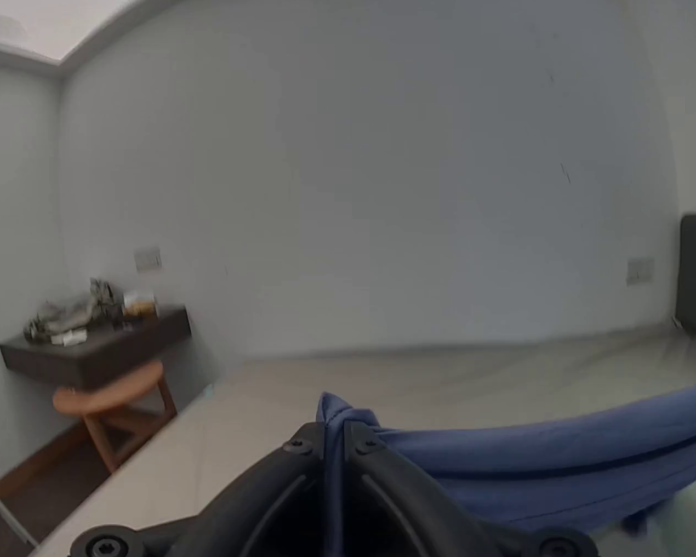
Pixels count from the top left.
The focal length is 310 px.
From where this photo was taken, how far away is the surface at column 148, row 352 (inches)? Answer: 40.2
Could you check if the surface at column 508, row 39 is closer to the camera than 60 inches? Reply YES or NO. Answer: YES
How far into the scene is the surface at column 312, row 344, counting from the camera (inches)? Answer: 48.0
The surface at column 202, row 364 to the surface at column 148, row 352, how far (inches)? Answer: 13.5
Distance of the surface at column 84, row 459 from the lens (inches)? Answer: 44.0
what is distance of the surface at column 202, row 364 to the camera
Measure in inches. Answer: 52.4
How far does the surface at column 373, row 114 lie from the point of view of this shot (inches)? Answer: 40.4
